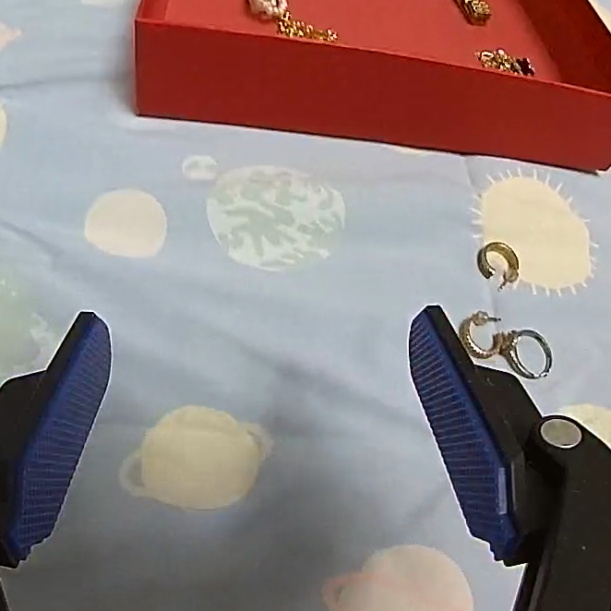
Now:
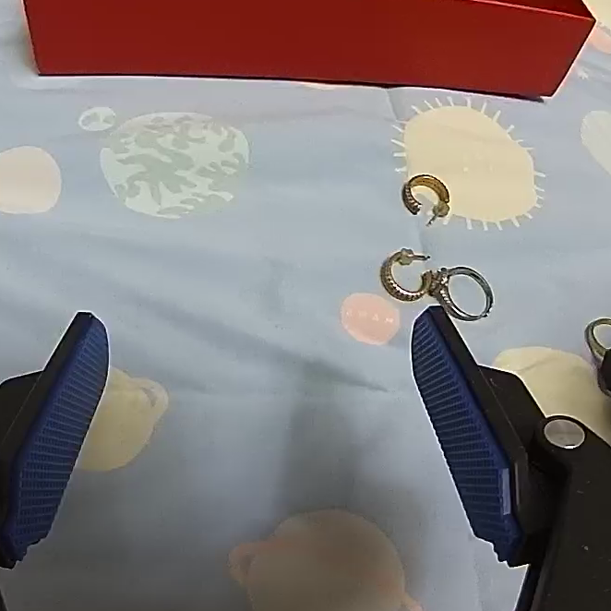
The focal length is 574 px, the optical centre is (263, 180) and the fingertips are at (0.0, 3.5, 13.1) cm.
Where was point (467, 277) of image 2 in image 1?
[531, 339]
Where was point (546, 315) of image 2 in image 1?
[595, 376]
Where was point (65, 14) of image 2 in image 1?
[172, 61]
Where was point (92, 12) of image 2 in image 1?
[198, 62]
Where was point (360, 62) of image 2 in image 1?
[440, 129]
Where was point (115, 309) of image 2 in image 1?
[219, 355]
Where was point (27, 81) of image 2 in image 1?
[124, 121]
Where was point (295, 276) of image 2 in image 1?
[383, 331]
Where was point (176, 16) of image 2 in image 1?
[277, 73]
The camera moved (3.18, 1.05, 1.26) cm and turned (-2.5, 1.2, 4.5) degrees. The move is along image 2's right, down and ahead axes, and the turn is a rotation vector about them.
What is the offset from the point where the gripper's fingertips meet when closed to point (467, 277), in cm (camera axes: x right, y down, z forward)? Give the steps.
Match in image 1: (531, 339)
Lens distortion: too large to triangulate
Depth: about 19.1 cm
Right of the camera: about 7.2 cm
Down from the camera: about 3.4 cm
From the fingertips = (right, down, depth) - fingertips = (7.2, 3.4, 19.1) - (0.0, 3.5, 13.1) = (7.2, -0.1, 6.0) cm
Between the fingers? no
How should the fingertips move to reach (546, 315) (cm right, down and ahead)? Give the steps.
Match in image 1: (595, 376)
Lens distortion: too large to triangulate
Depth: about 18.5 cm
Right of the camera: about 10.2 cm
Down from the camera: about 4.9 cm
From the fingertips = (right, down, depth) - fingertips = (10.2, 4.9, 18.5) - (0.0, 3.5, 13.1) = (10.2, 1.4, 5.4) cm
Between the fingers? no
